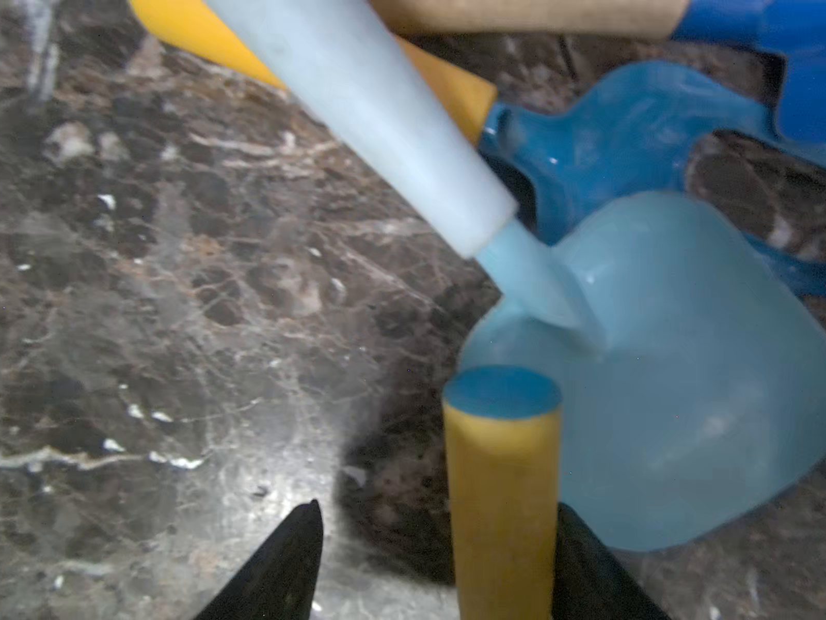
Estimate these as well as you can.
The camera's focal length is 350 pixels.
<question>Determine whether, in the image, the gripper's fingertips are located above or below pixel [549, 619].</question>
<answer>The gripper's fingertips appear above pixel [549, 619] in the image.</answer>
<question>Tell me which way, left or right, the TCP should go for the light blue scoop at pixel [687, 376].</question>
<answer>I'm going with right.</answer>
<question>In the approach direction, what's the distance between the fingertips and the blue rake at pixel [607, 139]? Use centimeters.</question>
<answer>Something like 4.0 centimeters.</answer>
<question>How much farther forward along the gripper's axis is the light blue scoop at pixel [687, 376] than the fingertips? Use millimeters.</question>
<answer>Looks like 10 millimeters.</answer>
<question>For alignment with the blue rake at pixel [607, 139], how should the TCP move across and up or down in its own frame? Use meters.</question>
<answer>You'd move 0.047 meters to the right and 0.086 meters up.</answer>
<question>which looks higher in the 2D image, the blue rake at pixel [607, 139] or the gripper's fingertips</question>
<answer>In the 2D image, the blue rake at pixel [607, 139] appears higher than the gripper's fingertips.</answer>
